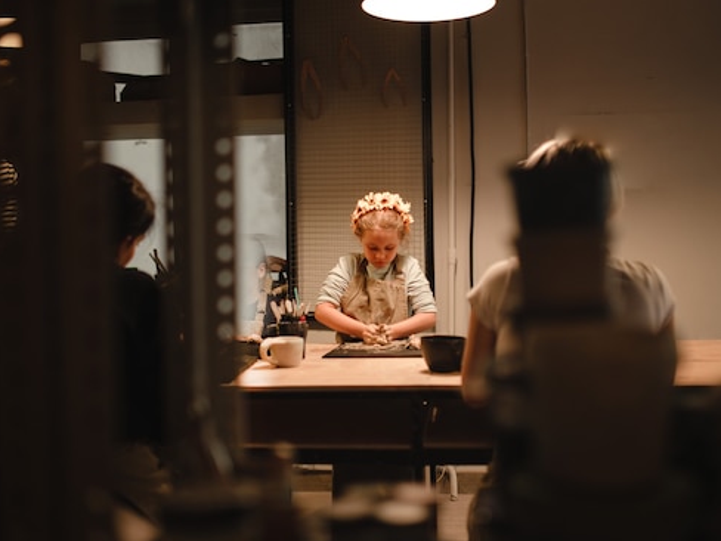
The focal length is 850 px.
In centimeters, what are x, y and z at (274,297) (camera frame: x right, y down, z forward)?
(-50, 16, 496)

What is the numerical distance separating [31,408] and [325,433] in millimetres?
2116

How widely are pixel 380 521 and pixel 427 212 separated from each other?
14.2 feet

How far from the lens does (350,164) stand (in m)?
5.15

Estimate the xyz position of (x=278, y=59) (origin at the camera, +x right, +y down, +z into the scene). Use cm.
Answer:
(-51, -131, 531)

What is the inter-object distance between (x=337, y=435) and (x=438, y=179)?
2651 mm

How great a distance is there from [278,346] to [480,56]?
9.10 feet

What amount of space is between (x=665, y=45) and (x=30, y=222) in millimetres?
4945

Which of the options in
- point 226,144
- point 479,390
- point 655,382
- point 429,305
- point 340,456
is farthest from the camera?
point 429,305

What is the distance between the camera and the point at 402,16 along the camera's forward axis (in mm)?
3363

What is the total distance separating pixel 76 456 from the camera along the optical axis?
2.32ft

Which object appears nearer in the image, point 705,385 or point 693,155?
point 705,385

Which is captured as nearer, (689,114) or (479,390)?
(479,390)

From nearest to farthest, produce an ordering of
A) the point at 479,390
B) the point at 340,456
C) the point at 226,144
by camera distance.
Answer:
1. the point at 226,144
2. the point at 479,390
3. the point at 340,456

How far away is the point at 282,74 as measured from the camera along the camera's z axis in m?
5.23

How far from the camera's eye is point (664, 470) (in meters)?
0.71

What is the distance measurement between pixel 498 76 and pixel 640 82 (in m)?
0.84

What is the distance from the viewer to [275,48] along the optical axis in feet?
17.9

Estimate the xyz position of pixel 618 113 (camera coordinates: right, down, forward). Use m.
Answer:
(1.55, -0.94, 5.05)

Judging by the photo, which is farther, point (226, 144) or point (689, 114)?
point (689, 114)

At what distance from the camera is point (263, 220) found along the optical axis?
541 cm

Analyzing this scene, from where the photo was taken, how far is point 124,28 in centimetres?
545

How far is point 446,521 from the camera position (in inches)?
169
